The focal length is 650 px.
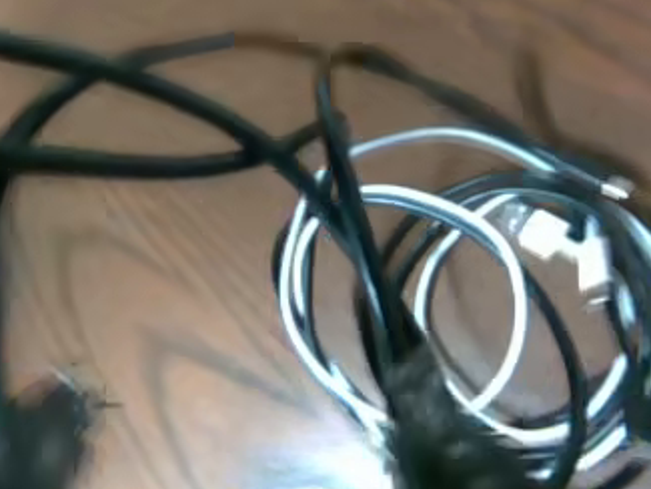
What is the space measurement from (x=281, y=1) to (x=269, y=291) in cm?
16.7

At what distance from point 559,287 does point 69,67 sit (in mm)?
364

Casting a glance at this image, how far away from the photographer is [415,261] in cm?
29.2

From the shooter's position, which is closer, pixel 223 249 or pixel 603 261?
pixel 603 261

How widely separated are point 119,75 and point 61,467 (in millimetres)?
375

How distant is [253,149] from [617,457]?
214 millimetres

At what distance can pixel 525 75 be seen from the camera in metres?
0.288

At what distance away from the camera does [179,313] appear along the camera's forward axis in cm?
34.9

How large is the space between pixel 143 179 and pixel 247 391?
0.491 ft

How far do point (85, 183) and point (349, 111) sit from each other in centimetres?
19.2

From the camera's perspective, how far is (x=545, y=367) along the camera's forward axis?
259mm

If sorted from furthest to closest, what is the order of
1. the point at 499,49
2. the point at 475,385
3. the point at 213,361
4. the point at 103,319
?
1. the point at 103,319
2. the point at 213,361
3. the point at 499,49
4. the point at 475,385

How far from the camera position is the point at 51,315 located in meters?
0.399

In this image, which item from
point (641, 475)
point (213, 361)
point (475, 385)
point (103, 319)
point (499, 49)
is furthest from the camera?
point (103, 319)

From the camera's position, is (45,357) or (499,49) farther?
(45,357)

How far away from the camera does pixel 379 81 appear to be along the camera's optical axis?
32.2 cm

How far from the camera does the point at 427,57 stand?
312mm

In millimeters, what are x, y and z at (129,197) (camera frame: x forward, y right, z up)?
(388, -121, 29)

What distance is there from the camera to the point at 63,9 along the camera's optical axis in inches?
18.60

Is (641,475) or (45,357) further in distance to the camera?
(45,357)

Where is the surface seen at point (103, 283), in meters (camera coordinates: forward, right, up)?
(0.382, -0.135, -0.024)

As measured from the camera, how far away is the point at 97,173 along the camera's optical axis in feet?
1.339

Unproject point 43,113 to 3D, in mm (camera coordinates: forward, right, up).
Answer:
(453, -209, 97)
